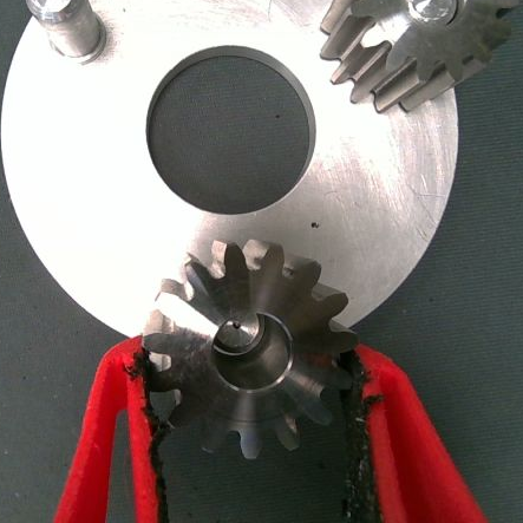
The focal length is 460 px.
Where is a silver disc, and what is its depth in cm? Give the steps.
Position in the image: (108, 227)
Edges: (2, 145), (456, 145)
Size in the image = 456 − 2 = 454 px
Real size ≈ 13.6 cm
Depth = focal length × real size / size in the image = 460 × 13.6 / 454 = 13.8 cm
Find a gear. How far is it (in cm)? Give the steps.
Position in the image: (246, 333)
Edges: (238, 434), (261, 242)
Size in the image = √((261 − 238)² + (434 − 242)²) = 193 px
Real size ≈ 3.7 cm
Depth = focal length × real size / size in the image = 460 × 3.7 / 193 = 8.8 cm
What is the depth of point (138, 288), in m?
0.14
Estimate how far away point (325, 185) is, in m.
0.14
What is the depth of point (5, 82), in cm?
14.2
